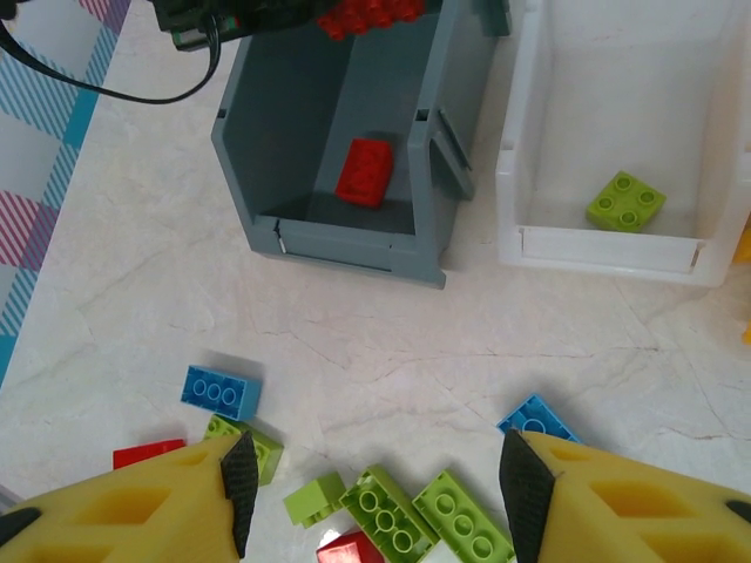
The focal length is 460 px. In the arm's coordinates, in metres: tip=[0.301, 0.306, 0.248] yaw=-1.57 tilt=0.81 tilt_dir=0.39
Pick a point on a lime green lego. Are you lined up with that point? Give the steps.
Lime green lego: pixel (627, 204)
Spot straight below the gripper: (511, 426)
Error right in the image ~ 0.084 m
Error up in the image ~ 0.130 m
Image right, in the arm's axes = (cos(yaw), sin(yaw)) = (cos(-1.57), sin(-1.57)) = (0.001, -1.000)
Image up, in the arm's axes = (-sin(yaw), cos(yaw)) = (1.000, 0.001)
Move = error right * image right + error up * image up = 0.084 * (0.001, -1.000) + 0.130 * (1.000, 0.001) = (0.130, -0.084) m
New position = tip + move = (0.301, 0.306) + (0.130, -0.084) = (0.431, 0.222) m
Distance to move = sqrt(0.130**2 + (-0.084)**2) = 0.155 m
Lined up (within 0.02 m)? 0.155 >= 0.02, so no
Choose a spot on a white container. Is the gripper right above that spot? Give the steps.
White container: pixel (635, 87)
Spot straight below the gripper: (511, 426)
Error right in the image ~ 0.105 m
Error up in the image ~ 0.221 m
Image right, in the arm's axes = (cos(yaw), sin(yaw)) = (cos(-1.57), sin(-1.57)) = (0.001, -1.000)
Image up, in the arm's axes = (-sin(yaw), cos(yaw)) = (1.000, 0.001)
Move = error right * image right + error up * image up = 0.105 * (0.001, -1.000) + 0.221 * (1.000, 0.001) = (0.221, -0.105) m
New position = tip + move = (0.301, 0.306) + (0.221, -0.105) = (0.522, 0.201) m
Distance to move = sqrt(0.221**2 + (-0.105)**2) = 0.245 m
Lined up (within 0.02 m)? 0.245 >= 0.02, so no
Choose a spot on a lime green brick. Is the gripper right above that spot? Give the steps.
Lime green brick: pixel (454, 515)
Spot straight below the gripper: (511, 426)
Error right in the image ~ -0.039 m
Error up in the image ~ -0.055 m
Image right, in the arm's axes = (cos(yaw), sin(yaw)) = (cos(-1.57), sin(-1.57)) = (0.001, -1.000)
Image up, in the arm's axes = (-sin(yaw), cos(yaw)) = (1.000, 0.001)
Move = error right * image right + error up * image up = -0.039 * (0.001, -1.000) + (-0.055) * (1.000, 0.001) = (-0.055, 0.039) m
New position = tip + move = (0.301, 0.306) + (-0.055, 0.039) = (0.246, 0.345) m
Distance to move = sqrt((-0.055)**2 + 0.039**2) = 0.067 m
Lined up (within 0.02 m)? 0.067 >= 0.02, so no
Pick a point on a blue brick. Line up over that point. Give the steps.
Blue brick: pixel (228, 395)
Spot straight below the gripper: (511, 426)
Error right in the image ~ -0.218 m
Error up in the image ~ 0.025 m
Image right, in the arm's axes = (cos(yaw), sin(yaw)) = (cos(-1.57), sin(-1.57)) = (0.001, -1.000)
Image up, in the arm's axes = (-sin(yaw), cos(yaw)) = (1.000, 0.001)
Move = error right * image right + error up * image up = -0.218 * (0.001, -1.000) + 0.025 * (1.000, 0.001) = (0.025, 0.218) m
New position = tip + move = (0.301, 0.306) + (0.025, 0.218) = (0.326, 0.524) m
Distance to move = sqrt(0.025**2 + 0.218**2) = 0.219 m
Already lined up (within 0.02 m)? 0.219 >= 0.02, so no
